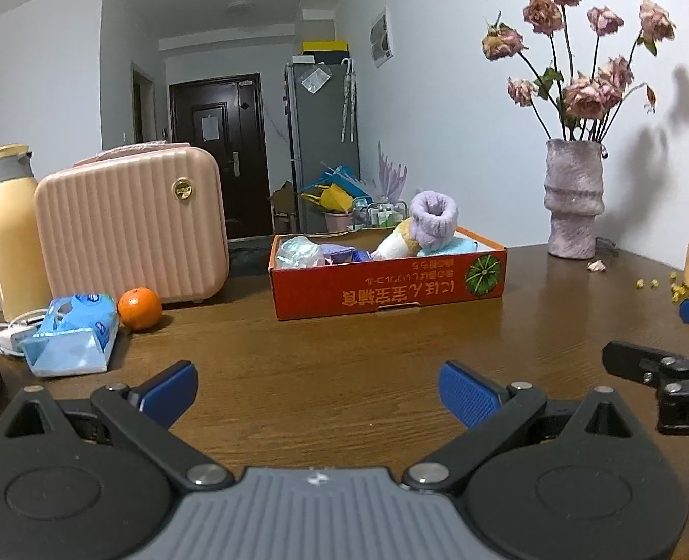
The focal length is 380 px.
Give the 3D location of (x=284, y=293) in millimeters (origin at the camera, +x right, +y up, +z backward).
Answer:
(-76, -17, -476)

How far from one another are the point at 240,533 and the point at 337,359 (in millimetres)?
351

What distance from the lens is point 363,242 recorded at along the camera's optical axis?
70.1 centimetres

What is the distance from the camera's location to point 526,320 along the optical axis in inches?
17.56

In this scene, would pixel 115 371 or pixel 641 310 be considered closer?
pixel 115 371

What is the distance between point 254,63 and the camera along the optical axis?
4.180m

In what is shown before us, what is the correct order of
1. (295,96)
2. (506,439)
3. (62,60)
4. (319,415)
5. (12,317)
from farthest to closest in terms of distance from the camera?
(295,96)
(62,60)
(12,317)
(319,415)
(506,439)

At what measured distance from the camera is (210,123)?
14.220ft

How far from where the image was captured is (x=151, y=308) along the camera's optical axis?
1.528 ft

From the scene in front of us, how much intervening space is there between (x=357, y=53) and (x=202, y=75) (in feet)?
8.141

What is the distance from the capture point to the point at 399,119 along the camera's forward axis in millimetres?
2122

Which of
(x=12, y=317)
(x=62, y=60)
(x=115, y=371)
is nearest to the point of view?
(x=115, y=371)

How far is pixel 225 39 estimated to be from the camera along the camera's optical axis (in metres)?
3.793

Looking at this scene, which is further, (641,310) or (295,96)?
(295,96)

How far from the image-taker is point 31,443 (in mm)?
52

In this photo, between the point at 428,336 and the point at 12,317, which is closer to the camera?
the point at 428,336

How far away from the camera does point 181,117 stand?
4.210 meters

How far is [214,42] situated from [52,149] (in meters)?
2.664

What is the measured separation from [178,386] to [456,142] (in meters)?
1.651

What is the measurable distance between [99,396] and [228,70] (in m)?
5.069

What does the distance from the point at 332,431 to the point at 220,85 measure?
4957 millimetres

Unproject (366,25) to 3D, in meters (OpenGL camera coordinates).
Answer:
(0.191, 1.866, -2.344)

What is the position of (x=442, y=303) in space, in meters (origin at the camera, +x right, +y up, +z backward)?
(0.136, -0.033, -0.514)
